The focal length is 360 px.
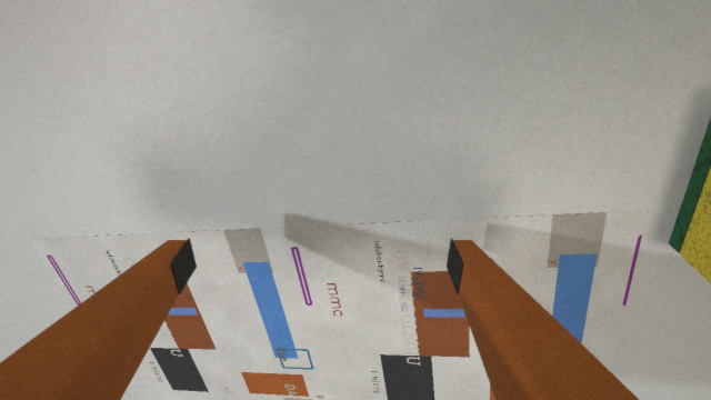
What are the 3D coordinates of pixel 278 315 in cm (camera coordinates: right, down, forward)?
(-4.2, 6.2, 19.5)

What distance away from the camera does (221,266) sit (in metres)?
0.185

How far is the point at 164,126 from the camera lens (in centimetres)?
15.4

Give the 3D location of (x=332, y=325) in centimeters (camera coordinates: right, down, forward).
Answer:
(-1.2, 6.6, 19.2)

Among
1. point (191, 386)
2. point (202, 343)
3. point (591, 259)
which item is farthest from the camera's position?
point (191, 386)

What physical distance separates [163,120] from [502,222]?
14.8 cm

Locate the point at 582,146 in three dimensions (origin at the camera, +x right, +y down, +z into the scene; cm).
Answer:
(8.2, -1.9, 13.1)

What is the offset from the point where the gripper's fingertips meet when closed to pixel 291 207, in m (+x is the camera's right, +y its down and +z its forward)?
(-0.016, -0.016, 0.028)

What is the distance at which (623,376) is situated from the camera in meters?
0.177

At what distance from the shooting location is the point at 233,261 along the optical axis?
18.3 cm

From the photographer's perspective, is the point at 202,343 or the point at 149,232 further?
the point at 202,343

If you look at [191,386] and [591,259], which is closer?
[591,259]

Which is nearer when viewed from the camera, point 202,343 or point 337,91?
point 337,91

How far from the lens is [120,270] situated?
0.653ft

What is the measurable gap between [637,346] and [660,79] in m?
0.121

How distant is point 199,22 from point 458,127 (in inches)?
4.03

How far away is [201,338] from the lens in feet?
0.704

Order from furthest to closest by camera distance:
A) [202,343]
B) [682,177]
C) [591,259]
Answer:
[202,343], [591,259], [682,177]

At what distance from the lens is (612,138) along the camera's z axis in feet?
0.420

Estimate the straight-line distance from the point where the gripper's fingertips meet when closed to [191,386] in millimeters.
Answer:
175

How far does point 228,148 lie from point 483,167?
105 mm

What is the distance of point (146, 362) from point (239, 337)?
0.257ft

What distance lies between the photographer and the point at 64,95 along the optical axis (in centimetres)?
15.5

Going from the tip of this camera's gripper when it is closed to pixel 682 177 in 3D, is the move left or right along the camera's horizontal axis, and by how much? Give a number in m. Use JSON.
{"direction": "right", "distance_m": 0.130}

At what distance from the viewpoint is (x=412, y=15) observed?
120 millimetres

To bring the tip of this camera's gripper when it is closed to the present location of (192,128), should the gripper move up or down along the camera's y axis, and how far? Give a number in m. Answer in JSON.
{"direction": "up", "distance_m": 0.050}

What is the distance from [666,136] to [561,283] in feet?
0.228
